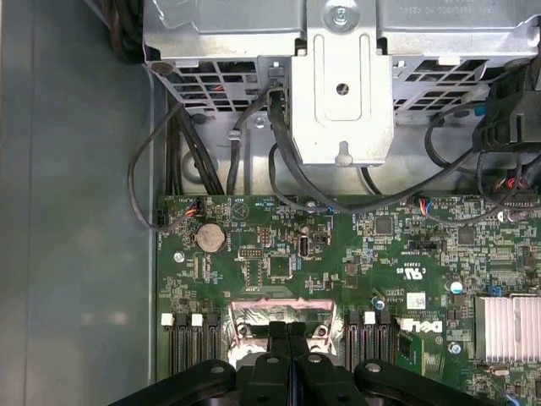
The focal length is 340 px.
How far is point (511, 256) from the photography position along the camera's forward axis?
23.4 cm

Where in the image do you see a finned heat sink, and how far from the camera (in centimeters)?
[507,326], 22.5 centimeters

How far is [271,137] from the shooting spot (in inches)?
10.09

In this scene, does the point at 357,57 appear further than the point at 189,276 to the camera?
No

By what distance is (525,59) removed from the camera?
16.5 cm

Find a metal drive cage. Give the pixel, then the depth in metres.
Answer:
(342, 85), 0.161 metres

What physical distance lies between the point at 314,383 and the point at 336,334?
150mm

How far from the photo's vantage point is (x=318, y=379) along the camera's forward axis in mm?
97

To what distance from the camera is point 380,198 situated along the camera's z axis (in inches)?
9.22

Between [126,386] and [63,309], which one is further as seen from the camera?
[126,386]

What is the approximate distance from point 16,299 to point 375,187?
0.700 feet

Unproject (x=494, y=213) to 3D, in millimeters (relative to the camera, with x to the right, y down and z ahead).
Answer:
(160, 5, 235)

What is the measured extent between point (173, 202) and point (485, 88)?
0.22 meters

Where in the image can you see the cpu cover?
(279, 315)

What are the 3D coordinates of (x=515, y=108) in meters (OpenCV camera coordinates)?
(0.122, -0.048, 0.164)

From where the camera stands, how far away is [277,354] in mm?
117

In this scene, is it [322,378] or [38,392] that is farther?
[38,392]

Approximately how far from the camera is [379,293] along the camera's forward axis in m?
0.24

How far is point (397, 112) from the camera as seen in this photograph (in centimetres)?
24.9

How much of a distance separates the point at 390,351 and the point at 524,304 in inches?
3.80
